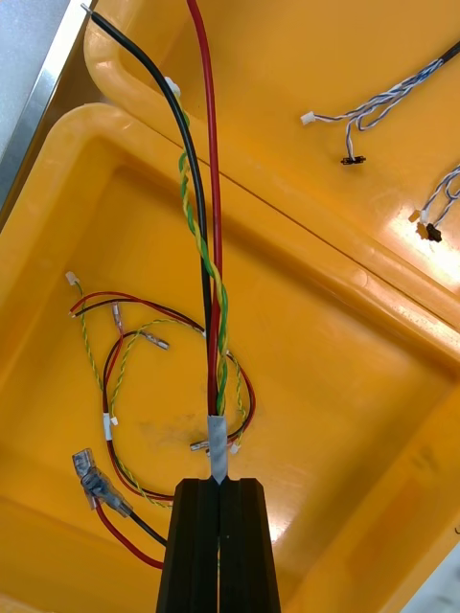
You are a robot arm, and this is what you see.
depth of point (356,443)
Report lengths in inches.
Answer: 12.0 in
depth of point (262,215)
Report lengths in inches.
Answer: 7.6 in
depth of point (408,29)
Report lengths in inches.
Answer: 9.3 in
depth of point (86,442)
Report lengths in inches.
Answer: 11.2 in
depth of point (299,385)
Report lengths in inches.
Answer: 11.3 in
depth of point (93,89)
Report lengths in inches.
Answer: 9.1 in
